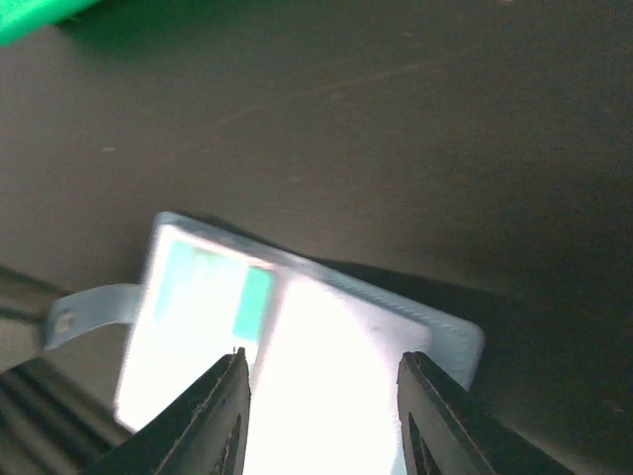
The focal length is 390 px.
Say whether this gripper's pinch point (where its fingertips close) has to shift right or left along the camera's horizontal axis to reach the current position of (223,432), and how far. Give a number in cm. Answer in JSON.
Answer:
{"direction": "left", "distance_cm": 2.2}

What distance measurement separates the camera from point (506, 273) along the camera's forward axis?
12.7 cm

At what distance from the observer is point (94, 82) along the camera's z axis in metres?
0.239

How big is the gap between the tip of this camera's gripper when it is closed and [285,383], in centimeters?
5.6

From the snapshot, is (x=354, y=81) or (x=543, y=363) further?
(x=354, y=81)

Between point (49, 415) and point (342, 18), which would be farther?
point (49, 415)

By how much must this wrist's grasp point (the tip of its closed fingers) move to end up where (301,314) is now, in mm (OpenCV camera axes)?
(-7, -5, 49)

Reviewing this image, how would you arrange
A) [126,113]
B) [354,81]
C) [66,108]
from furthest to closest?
[66,108] → [126,113] → [354,81]

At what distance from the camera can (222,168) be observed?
0.186m

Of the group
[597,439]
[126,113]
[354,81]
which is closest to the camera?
[597,439]

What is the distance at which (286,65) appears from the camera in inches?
6.83

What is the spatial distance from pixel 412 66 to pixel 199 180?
4.37 inches

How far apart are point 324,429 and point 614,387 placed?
9.1 cm

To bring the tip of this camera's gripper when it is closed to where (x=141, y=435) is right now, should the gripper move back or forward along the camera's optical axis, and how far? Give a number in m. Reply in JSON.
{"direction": "back", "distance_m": 0.036}

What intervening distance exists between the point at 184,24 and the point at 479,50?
6.04 inches

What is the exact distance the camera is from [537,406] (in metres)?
0.120

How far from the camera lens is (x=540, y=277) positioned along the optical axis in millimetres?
123

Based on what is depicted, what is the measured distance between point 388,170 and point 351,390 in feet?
0.266

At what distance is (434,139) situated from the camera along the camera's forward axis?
141 mm

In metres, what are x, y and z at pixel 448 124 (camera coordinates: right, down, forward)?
(0.049, -0.041, 0.139)

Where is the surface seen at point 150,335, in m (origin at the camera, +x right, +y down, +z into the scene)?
(-0.075, 0.045, 0.178)

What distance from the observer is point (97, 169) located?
0.757 ft

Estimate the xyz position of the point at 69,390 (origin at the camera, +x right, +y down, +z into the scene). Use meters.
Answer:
(-0.145, 0.091, 0.229)

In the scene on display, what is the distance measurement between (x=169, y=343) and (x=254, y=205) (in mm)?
73

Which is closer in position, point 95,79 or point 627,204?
point 627,204

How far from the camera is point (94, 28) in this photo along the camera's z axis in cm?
24.3

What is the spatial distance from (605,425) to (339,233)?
0.340 ft
